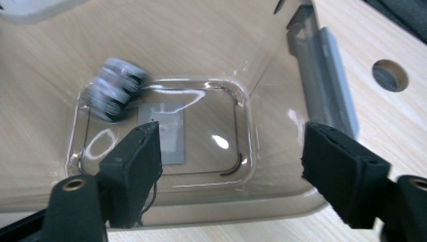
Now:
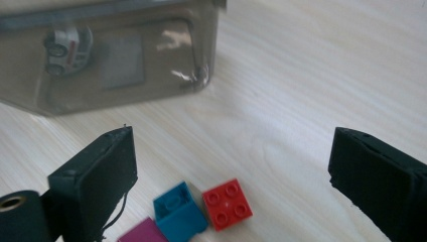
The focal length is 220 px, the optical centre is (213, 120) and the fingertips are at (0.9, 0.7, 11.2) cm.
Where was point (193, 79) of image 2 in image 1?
[235, 168]
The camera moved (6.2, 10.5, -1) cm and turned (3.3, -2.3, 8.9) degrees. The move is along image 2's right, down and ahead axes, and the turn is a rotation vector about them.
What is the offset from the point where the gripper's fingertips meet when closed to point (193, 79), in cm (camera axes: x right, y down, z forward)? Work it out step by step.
In image 1: (235, 168)
Lens distortion: small
Without the rotation = (235, 168) rotated by (-3.3, 2.3, -8.9) degrees = (253, 177)
Disparity in y = 177 - 79 = 98 px
Pixels from centre = 177 - 120 = 57 px
Depth = (focal length * move down - pixels from centre * move ahead) / disparity = (220 * 10.5 - 57 * (-1)) / 98 = (2310 - (-57)) / 98 = 2367 / 98 = 24.2 cm
Right of the camera = (x - centre x) * depth / focal length = (193 - 213) * 24.2 / 220 = -2.2 cm
Down from the camera = (y - centre y) * depth / focal length = (79 - 120) * 24.2 / 220 = -4.5 cm
Offset = (right, down, depth) - fingertips = (-2.2, -4.5, 24.2) - (0.9, 0.7, 11.2) = (-3.1, -5.2, 13.0) cm
Between the fingers? no
